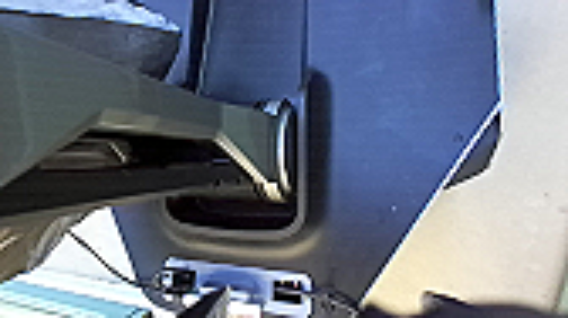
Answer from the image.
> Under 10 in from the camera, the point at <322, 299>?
Nope.
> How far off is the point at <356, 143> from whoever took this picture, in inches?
Approximately 14.8 in.
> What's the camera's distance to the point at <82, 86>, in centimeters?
Approximately 14.0 cm.
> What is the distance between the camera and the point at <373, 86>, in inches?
Approximately 14.9 in.
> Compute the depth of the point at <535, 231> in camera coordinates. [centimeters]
Approximately 56.0 cm.
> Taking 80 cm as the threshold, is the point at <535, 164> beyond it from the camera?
Nope.
